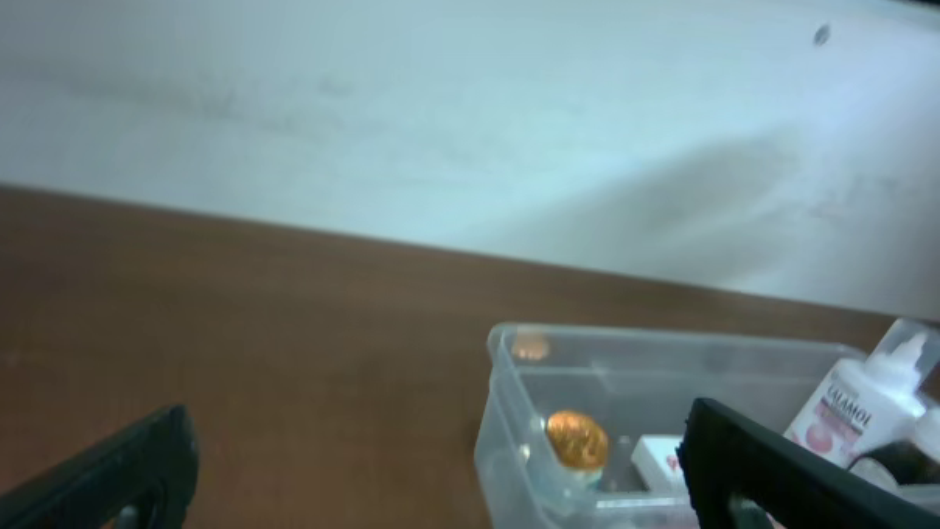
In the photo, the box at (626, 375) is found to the right of the gripper.
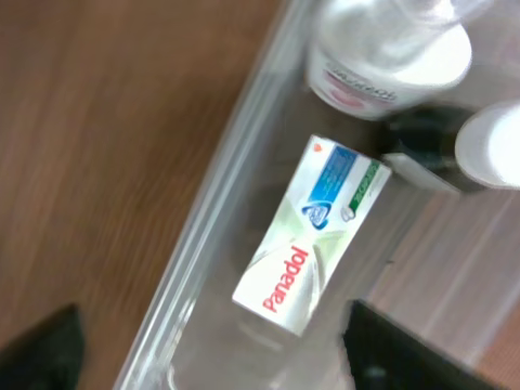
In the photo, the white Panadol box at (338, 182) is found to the right of the gripper.
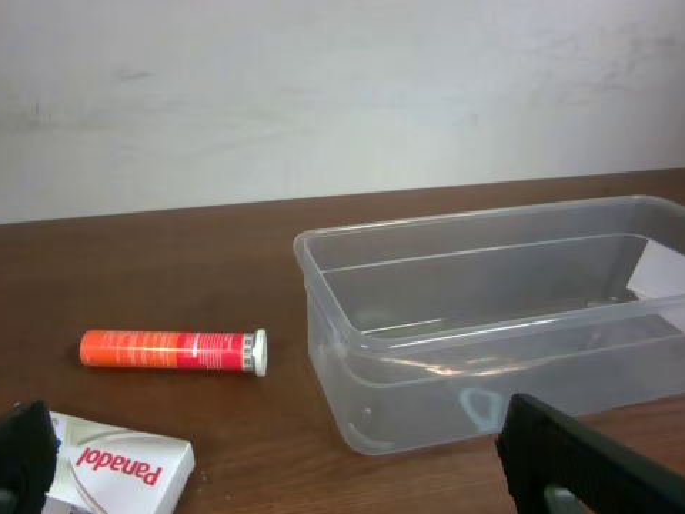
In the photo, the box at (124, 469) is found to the left of the gripper.
